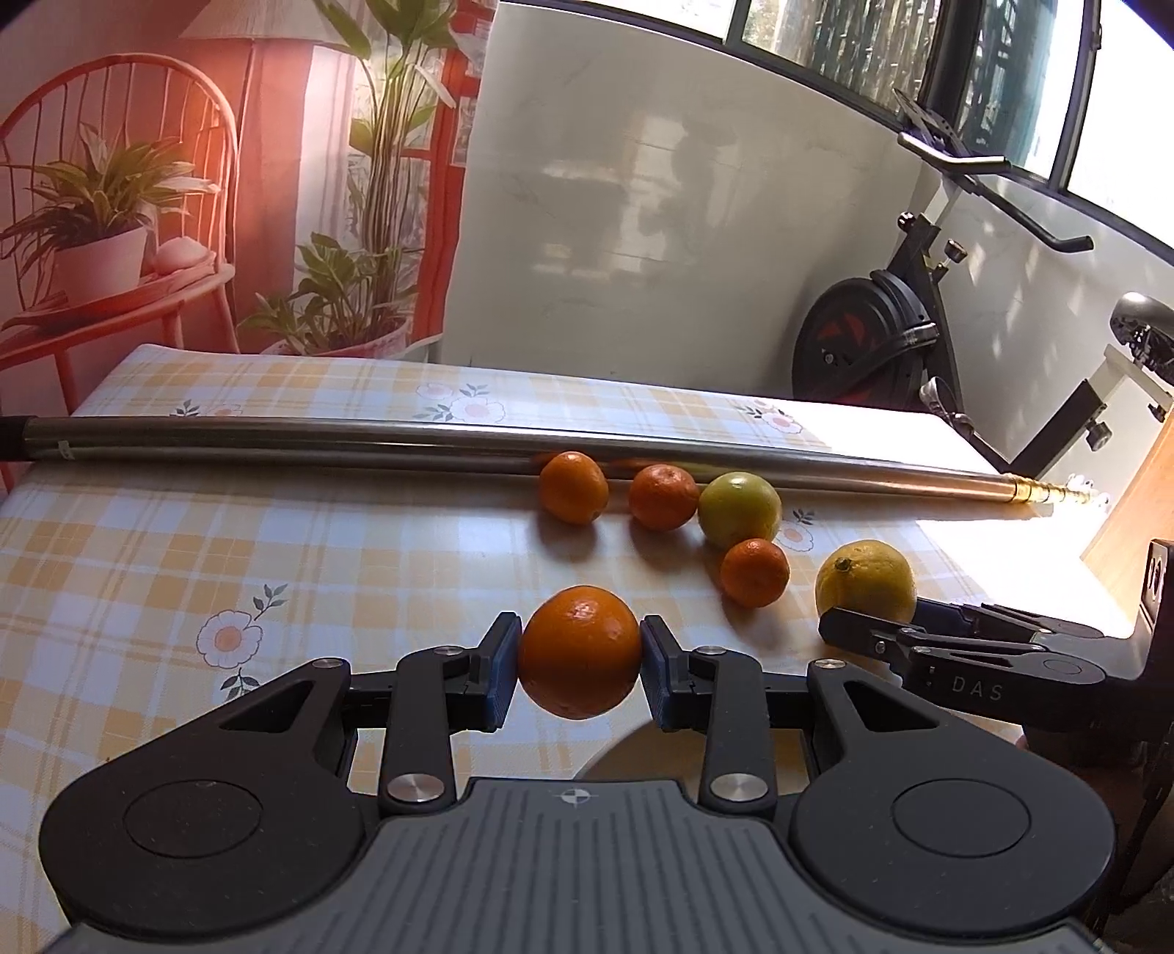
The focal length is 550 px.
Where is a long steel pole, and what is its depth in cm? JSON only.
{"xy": [367, 441], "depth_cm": 28.9}
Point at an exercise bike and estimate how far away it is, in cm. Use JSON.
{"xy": [881, 346], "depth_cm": 110.4}
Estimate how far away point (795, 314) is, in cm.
148.3
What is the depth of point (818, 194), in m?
1.256
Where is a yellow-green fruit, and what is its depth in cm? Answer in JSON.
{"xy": [739, 508], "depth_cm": 29.2}
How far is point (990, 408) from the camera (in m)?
1.072
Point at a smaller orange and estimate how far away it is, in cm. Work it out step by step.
Pixel: (754, 593)
Endpoints: (739, 606), (767, 541)
Apparent size = √((767 - 739)² + (606 - 541)²) = 71 px
True size ≈ 3.7 cm
Distance = focal length × true size / apparent size = 550 × 3.7 / 71 = 28.7 cm
